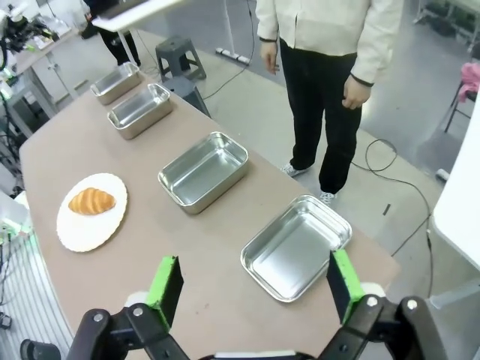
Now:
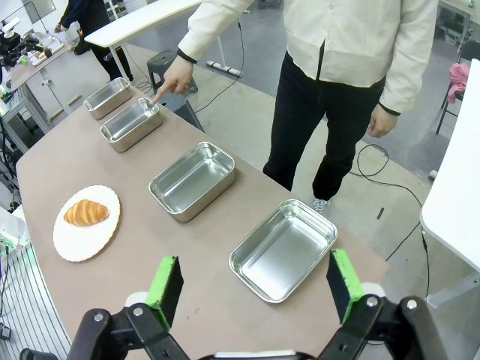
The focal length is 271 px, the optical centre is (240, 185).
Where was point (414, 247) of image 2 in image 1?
[418, 246]
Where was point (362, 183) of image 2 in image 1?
[370, 178]
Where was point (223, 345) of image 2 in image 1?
[231, 343]
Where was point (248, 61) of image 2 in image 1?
[258, 49]
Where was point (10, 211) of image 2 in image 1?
[13, 197]
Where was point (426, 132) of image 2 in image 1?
[434, 130]
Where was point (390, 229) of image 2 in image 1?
[395, 226]
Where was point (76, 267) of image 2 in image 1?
[80, 257]
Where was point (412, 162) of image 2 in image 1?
[420, 159]
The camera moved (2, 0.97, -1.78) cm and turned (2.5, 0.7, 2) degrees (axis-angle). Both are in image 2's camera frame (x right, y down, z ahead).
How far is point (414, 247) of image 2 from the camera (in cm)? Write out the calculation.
Match in image 1: (418, 246)
Lens distortion: too large to triangulate
Depth: about 126.8 cm
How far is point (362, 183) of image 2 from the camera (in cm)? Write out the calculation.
Match in image 1: (370, 178)
Lens distortion: too large to triangulate
Depth: about 157.7 cm
